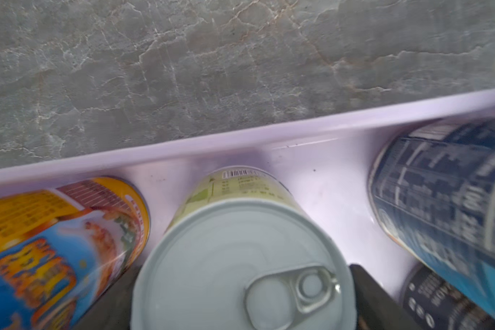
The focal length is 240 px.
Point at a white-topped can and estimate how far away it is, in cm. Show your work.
Pixel: (242, 290)
Edges: (145, 263), (346, 263)
Apparent span = 346 − 145 = 201 px
True span ≈ 6.5 cm
Distance from the camera = focal length × true span ÷ apparent span = 240 × 6.5 ÷ 201 = 7.8 cm
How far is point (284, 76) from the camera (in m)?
0.17
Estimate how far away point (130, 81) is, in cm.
17.9
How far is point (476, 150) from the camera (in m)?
0.10
